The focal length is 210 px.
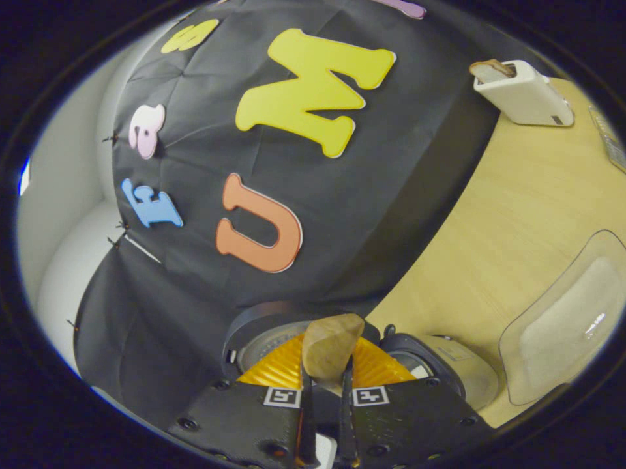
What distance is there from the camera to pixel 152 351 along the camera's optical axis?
0.605m

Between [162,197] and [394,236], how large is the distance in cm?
80.3

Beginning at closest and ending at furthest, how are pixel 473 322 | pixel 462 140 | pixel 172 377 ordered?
pixel 473 322 → pixel 462 140 → pixel 172 377

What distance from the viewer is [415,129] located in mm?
408

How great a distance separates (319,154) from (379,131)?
0.156 metres

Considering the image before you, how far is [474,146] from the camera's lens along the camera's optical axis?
40.9cm

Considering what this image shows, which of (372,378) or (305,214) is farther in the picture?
(305,214)

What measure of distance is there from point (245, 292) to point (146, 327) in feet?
1.624

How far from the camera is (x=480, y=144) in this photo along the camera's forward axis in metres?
0.402

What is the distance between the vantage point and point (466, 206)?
46.4cm

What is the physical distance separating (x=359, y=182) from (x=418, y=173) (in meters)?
0.154

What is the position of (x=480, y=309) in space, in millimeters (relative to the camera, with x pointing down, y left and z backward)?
(158, -331, -304)

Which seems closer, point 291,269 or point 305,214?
point 305,214

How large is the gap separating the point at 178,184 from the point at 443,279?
848mm

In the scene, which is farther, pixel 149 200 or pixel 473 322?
pixel 149 200

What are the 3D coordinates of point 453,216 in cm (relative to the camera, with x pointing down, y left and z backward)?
(-6.6, -38.6, -50.3)

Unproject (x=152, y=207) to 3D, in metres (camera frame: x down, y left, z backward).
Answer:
(-0.139, 0.628, -0.667)

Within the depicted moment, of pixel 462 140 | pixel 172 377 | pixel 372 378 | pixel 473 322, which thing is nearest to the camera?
pixel 372 378

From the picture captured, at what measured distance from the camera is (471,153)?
424 millimetres

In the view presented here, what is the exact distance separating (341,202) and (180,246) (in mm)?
655

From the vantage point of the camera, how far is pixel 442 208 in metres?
0.539

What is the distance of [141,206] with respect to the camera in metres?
0.673

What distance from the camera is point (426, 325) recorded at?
1.407 feet
